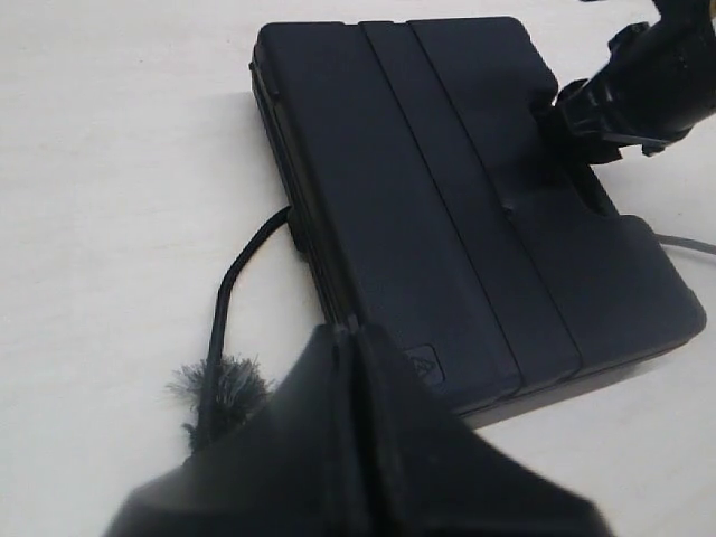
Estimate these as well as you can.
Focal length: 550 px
(1) Is it point (131, 454) or point (646, 427) that's farther from the camera?
Solution: point (646, 427)
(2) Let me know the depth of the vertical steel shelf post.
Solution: vertical steel shelf post not found
(3) At which pixel can you see a tuft, and how far away, in mm?
Solution: (217, 386), 295mm
(4) What depth does the camera see the case located at (448, 190) at?
Solution: 328mm
